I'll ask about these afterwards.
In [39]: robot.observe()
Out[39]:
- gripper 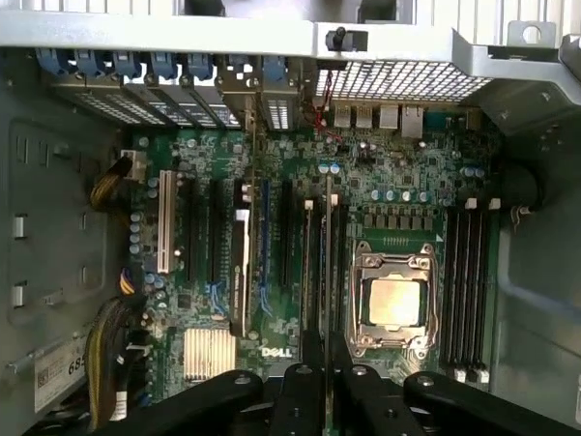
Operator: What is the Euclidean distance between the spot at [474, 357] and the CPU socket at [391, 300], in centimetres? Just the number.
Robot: 9.2
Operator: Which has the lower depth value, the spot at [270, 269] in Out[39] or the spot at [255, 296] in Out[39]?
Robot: spot at [255, 296] in Out[39]
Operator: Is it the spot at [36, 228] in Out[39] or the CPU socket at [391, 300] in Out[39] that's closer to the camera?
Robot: spot at [36, 228] in Out[39]
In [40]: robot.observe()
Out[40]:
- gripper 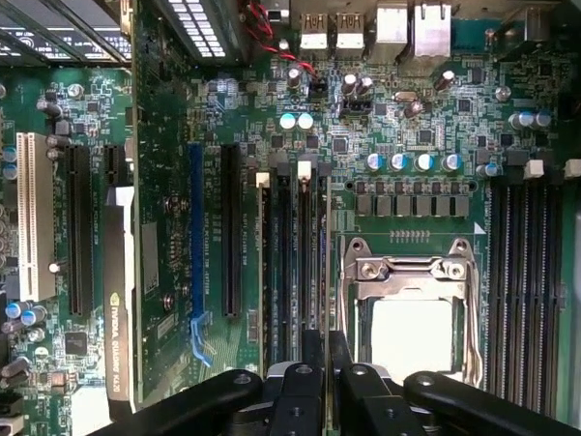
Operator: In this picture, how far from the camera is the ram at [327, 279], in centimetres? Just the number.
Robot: 20.0
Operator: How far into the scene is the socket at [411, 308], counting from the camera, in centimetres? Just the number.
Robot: 19.9
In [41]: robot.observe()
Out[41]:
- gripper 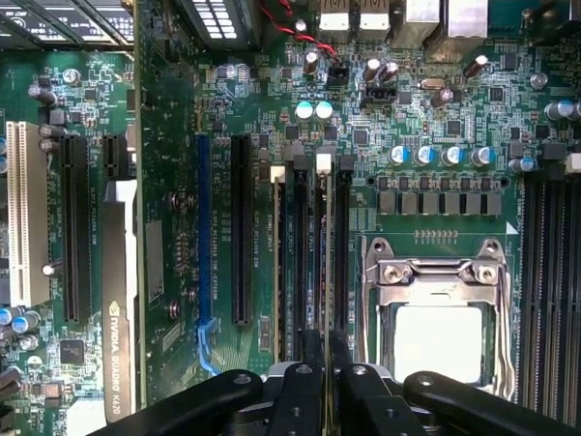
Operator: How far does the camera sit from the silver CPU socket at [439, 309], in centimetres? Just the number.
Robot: 18.3
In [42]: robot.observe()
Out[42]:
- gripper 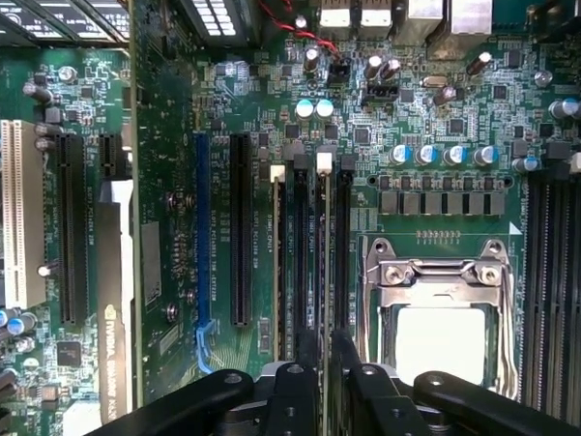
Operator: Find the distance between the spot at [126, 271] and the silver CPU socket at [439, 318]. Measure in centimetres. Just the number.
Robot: 14.1
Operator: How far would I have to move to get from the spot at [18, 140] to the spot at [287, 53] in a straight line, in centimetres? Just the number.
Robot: 12.9
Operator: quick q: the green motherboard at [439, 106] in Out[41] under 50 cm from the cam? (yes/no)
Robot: yes
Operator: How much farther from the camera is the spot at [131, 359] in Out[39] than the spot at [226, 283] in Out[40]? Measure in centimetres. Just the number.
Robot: 11.0
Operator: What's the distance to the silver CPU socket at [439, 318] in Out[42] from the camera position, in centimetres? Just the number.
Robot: 18.0
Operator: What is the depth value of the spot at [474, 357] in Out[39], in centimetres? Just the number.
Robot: 32.7
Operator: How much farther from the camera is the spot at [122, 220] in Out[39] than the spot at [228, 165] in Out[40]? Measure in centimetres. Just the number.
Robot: 12.8
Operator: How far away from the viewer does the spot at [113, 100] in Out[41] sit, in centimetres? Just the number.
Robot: 18.8
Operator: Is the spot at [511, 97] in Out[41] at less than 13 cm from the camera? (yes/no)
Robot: no
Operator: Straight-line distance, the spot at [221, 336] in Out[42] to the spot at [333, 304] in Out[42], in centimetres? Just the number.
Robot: 5.7
